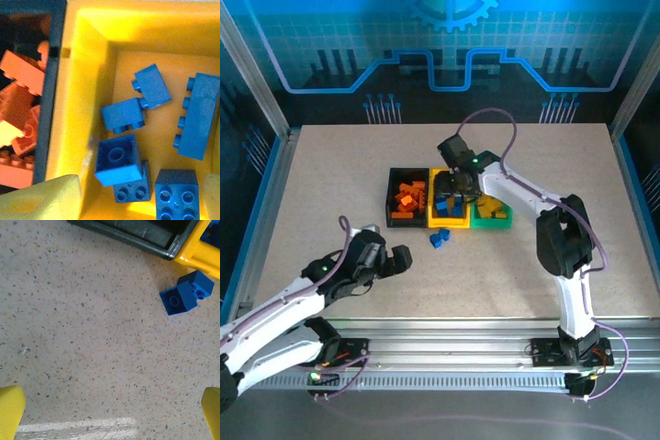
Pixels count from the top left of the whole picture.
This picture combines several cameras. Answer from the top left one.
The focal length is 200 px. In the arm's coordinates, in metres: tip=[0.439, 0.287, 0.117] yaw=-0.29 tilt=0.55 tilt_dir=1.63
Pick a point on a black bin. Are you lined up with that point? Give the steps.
Black bin: pixel (53, 85)
Where the gripper would land: (162, 151)
Gap right in the picture ≈ -0.060 m
Gap up in the picture ≈ 0.052 m
Picture right, in the arm's axes = (cos(yaw), sin(yaw)) = (cos(-0.29), sin(-0.29)) = (0.958, -0.286)
Picture up, in the arm's axes = (-sin(yaw), cos(yaw)) = (0.286, 0.958)
Move = gap right × picture right + gap up × picture up = -0.060 × (0.958, -0.286) + 0.052 × (0.286, 0.958) = (-0.043, 0.067) m
Goal = tip + move = (0.439, 0.287) + (-0.043, 0.067) = (0.396, 0.354) m
Distance to move = √((-0.043)² + 0.067²) = 0.080 m
Lined up (within 0.02 m)? 0.080 ≥ 0.02, so no
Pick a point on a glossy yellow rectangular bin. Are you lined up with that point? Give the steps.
Glossy yellow rectangular bin: pixel (168, 18)
Where the gripper would land: (162, 151)
Gap right in the picture ≈ 0.012 m
Gap up in the picture ≈ 0.088 m
Picture right, in the arm's axes = (cos(yaw), sin(yaw)) = (cos(-0.29), sin(-0.29)) = (0.958, -0.286)
Picture up, in the arm's axes = (-sin(yaw), cos(yaw)) = (0.286, 0.958)
Move = gap right × picture right + gap up × picture up = 0.012 × (0.958, -0.286) + 0.088 × (0.286, 0.958) = (0.037, 0.081) m
Goal = tip + move = (0.439, 0.287) + (0.037, 0.081) = (0.476, 0.368) m
Distance to move = √(0.037² + 0.081²) = 0.089 m
Lined up (within 0.02 m)? 0.089 ≥ 0.02, so no
